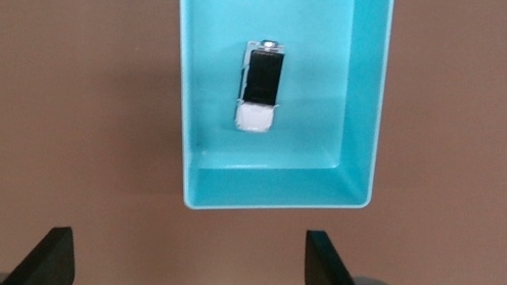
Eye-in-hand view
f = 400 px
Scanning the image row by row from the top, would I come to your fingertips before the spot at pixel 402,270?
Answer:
yes
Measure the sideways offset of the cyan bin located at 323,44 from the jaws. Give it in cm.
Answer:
right: 16.1
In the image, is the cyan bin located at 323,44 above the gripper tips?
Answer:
yes
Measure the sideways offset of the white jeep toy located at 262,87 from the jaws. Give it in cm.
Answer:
right: 7.0
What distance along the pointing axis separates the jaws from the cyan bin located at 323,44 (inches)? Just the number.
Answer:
15.8
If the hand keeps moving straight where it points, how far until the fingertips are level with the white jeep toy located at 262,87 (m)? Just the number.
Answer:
0.361
